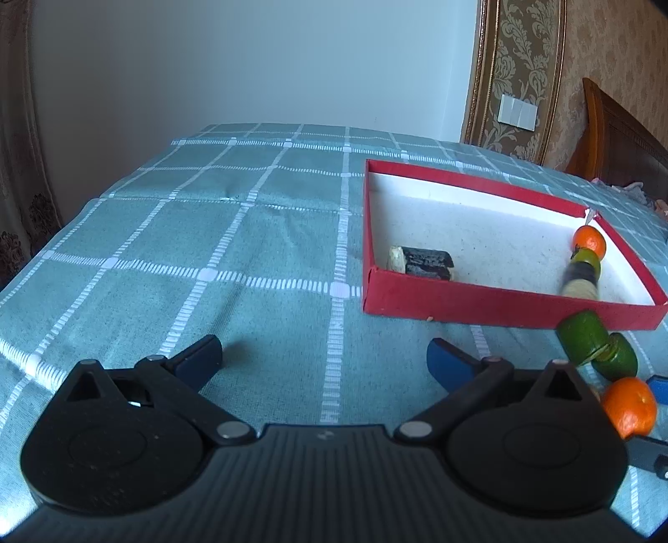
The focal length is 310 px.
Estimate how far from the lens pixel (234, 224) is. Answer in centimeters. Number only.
25.7
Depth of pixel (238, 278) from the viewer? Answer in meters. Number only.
0.203
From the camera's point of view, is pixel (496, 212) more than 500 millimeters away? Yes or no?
no
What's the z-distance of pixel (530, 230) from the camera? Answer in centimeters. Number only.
28.9
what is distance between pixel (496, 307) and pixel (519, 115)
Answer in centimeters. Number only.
92.4
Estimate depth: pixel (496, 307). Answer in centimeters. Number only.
16.6
